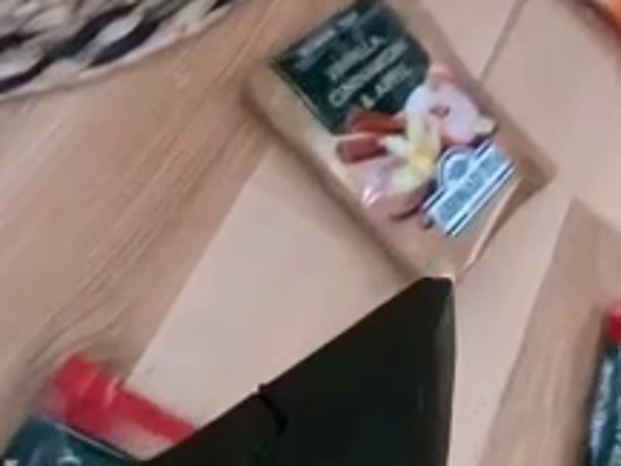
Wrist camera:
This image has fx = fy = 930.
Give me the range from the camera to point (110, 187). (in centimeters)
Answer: 22.1 cm.
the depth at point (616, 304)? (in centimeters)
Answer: 27.4 cm.
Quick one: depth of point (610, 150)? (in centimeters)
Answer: 29.1 cm.
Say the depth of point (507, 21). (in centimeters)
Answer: 28.6 cm.
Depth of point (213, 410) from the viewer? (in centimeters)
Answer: 21.7 cm.
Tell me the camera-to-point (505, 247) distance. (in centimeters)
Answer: 26.2 cm.
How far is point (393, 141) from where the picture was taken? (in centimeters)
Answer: 24.9 cm.
